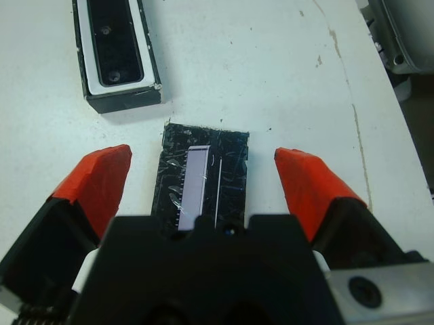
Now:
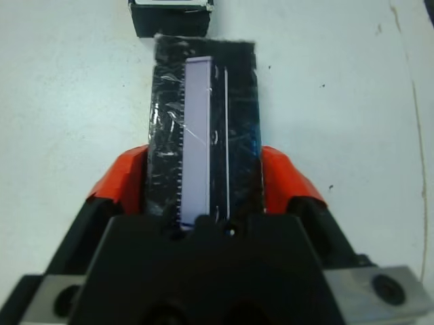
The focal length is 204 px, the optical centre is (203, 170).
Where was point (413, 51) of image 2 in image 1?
[354, 75]
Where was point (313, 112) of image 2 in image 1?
[265, 156]
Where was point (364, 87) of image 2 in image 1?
[308, 123]
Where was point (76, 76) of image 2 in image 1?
[51, 162]
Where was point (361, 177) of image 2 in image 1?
hidden
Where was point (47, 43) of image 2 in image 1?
[18, 134]
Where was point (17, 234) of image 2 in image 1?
hidden
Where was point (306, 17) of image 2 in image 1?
[249, 65]
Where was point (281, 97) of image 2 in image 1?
hidden
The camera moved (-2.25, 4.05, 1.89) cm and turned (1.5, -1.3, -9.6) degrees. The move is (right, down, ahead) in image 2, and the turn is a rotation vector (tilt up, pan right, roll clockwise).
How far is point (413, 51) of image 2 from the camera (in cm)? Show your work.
In image 1: (354, 75)
Lens distortion: too large to triangulate
Depth ~ 15.5 cm
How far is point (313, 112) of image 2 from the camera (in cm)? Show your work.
In image 1: (265, 156)
Lens distortion: small
With the camera's turn undone = (265, 156) rotated by (-1.5, 1.3, 9.6) degrees = (271, 172)
Parallax in y = 172 - 112 = 60 px
Pixels from centre = 172 - 170 = 2 px
Depth = (focal length * move down - pixels from centre * move ahead) / parallax = (204 * 4.05 - 2 * 1.89) / 60 = (826.2 - 3.78) / 60 = 822.42 / 60 = 13.7 cm
